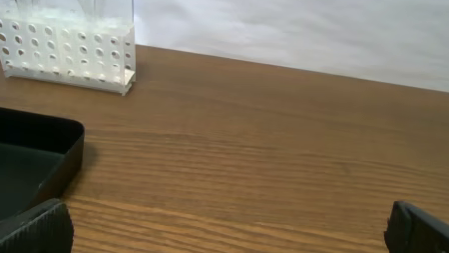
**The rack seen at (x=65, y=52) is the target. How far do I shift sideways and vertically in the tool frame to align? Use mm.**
230 left; 56 down

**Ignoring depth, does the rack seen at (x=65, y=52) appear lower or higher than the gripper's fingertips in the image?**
higher

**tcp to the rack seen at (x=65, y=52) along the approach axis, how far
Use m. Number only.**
0.359

